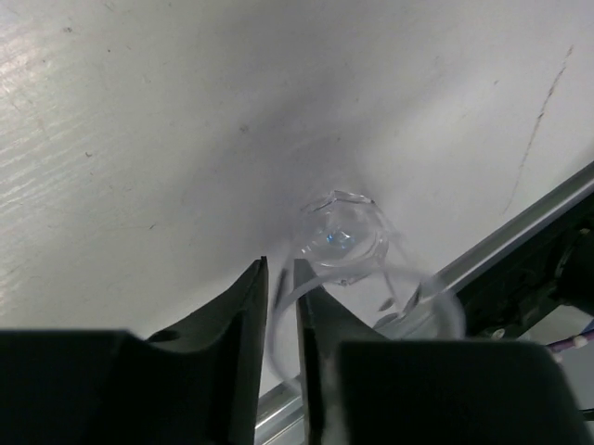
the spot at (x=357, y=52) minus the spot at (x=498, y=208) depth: -69 millimeters
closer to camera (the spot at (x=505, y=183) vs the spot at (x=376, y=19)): the spot at (x=376, y=19)
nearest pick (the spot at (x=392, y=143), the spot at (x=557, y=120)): the spot at (x=392, y=143)
